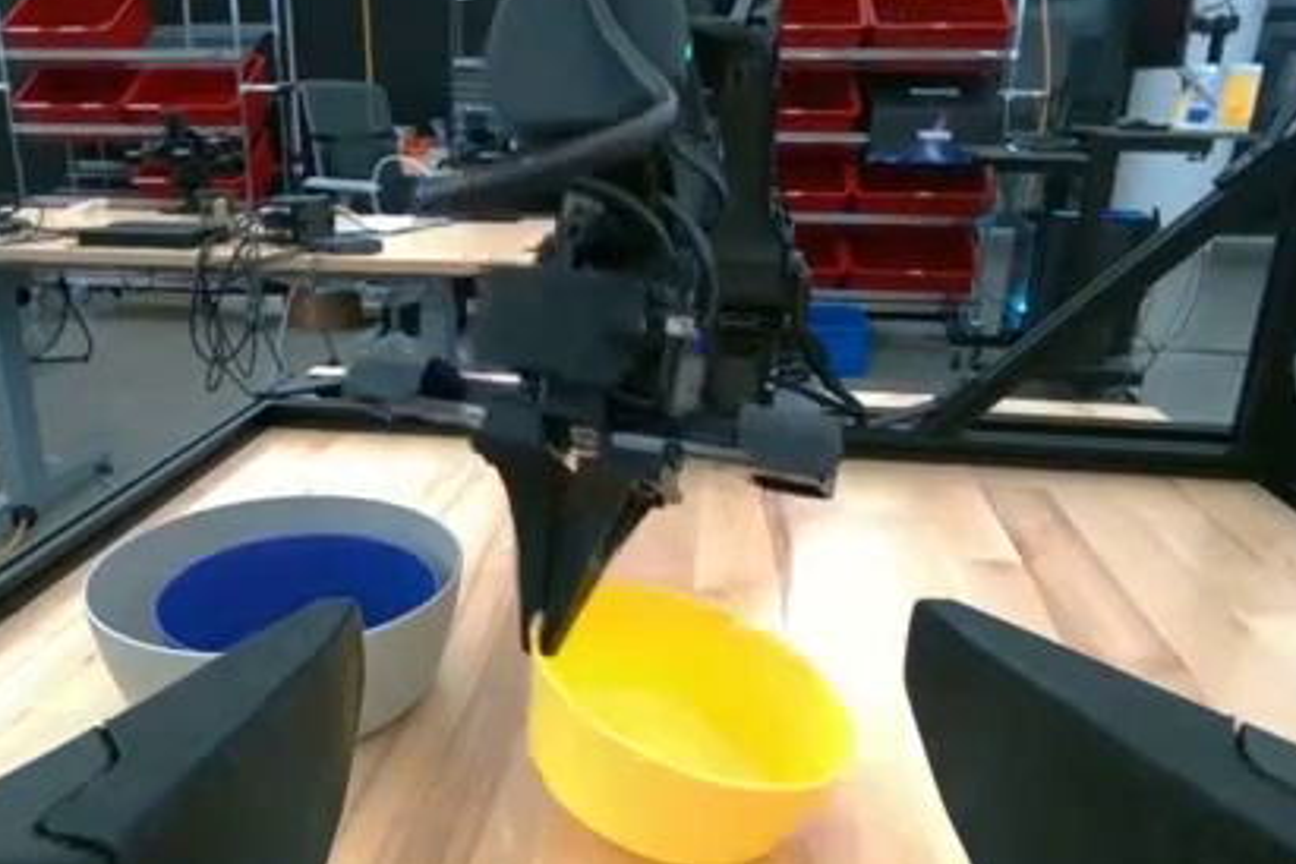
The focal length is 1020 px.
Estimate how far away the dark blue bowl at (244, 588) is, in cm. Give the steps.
Actual size ≈ 12.4 cm
Edge pixels: (154, 608), (429, 567)
Size in pixels = √((429 − 154)² + (608 − 567)²) = 278 px
Depth = focal length × actual size ÷ size in pixels = 1020 × 12.4 ÷ 278 = 45.5 cm
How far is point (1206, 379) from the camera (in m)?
3.329
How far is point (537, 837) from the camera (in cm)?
36.4
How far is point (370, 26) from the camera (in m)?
3.984
